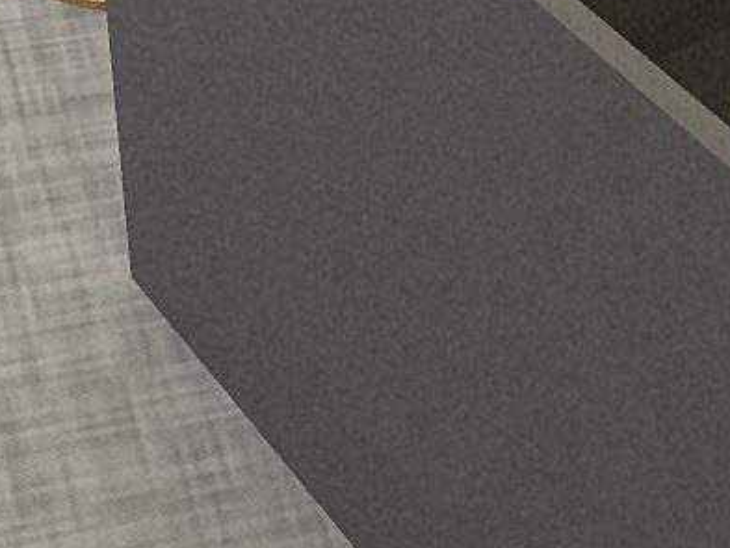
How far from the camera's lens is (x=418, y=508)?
0.475 metres

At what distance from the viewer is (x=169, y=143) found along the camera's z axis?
0.523 metres

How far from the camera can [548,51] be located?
34.3cm

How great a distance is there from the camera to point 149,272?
58.1cm

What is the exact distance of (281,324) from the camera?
1.659 feet

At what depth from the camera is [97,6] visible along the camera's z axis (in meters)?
0.691

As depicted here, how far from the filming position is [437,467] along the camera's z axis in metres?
0.456
